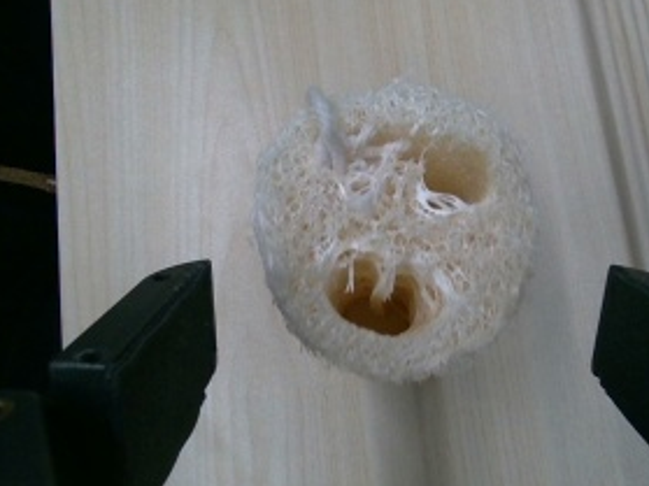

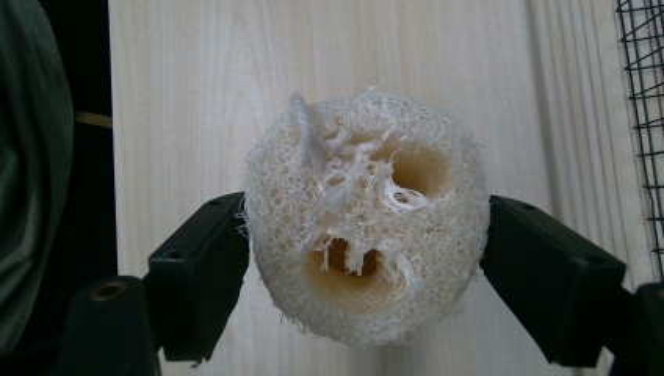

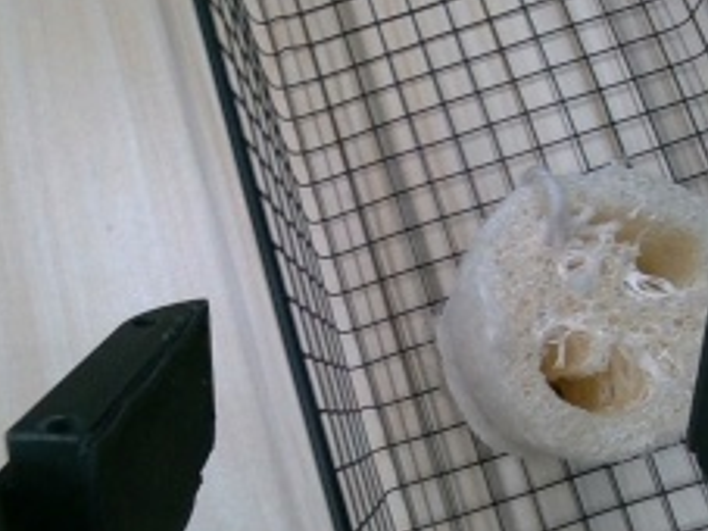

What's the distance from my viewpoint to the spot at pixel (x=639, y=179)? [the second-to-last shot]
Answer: Around 15 cm
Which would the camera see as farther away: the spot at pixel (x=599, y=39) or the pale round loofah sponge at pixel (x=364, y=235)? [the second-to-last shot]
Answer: The spot at pixel (x=599, y=39)
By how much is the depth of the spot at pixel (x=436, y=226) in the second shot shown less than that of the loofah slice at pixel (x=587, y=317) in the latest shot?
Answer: 6 cm
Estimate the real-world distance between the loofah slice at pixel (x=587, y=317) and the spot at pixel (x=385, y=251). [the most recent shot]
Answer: Around 10 cm
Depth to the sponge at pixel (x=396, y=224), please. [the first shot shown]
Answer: Around 10 cm
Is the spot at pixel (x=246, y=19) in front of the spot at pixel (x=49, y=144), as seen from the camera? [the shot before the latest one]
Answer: Yes
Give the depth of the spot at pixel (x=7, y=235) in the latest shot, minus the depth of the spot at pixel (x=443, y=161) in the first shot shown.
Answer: 15 cm
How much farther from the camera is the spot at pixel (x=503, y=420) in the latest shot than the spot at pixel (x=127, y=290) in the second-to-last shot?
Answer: 8 cm
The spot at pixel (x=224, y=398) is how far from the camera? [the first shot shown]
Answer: Around 18 cm
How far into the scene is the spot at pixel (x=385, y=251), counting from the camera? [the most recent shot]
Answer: Around 23 cm
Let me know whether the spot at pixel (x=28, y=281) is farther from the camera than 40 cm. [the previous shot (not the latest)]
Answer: No
